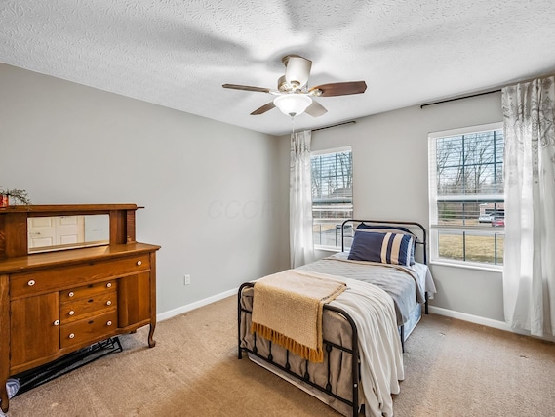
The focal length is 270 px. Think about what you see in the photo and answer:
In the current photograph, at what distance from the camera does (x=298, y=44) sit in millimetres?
1993

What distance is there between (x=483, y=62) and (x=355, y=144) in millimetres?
1697

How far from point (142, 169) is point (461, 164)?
3703 mm

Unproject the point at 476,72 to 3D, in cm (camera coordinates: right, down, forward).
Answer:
(184, -126, 253)

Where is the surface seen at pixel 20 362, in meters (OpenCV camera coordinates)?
(-1.80, 1.08, 1.80)

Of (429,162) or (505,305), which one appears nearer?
(505,305)

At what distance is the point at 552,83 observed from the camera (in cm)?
256

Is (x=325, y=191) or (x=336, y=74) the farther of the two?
(x=325, y=191)

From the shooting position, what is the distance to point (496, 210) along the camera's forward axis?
9.77ft

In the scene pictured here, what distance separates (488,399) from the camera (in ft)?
6.20

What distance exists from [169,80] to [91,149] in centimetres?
106

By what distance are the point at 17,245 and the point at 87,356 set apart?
114 centimetres

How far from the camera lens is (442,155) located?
329cm

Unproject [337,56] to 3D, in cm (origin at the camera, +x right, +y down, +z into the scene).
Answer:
(49, -124, 217)

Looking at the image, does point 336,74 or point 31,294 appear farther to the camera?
point 336,74

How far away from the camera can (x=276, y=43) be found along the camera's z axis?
6.44ft

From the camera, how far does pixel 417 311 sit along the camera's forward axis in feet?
9.68

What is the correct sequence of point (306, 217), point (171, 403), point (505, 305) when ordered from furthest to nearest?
point (306, 217) → point (505, 305) → point (171, 403)

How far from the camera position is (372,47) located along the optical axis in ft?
6.77

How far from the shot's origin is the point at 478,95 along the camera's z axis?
2.96 m

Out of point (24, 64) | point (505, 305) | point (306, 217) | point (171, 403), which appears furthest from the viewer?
point (306, 217)

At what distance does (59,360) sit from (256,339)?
5.69 feet

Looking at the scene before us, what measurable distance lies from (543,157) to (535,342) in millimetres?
1761
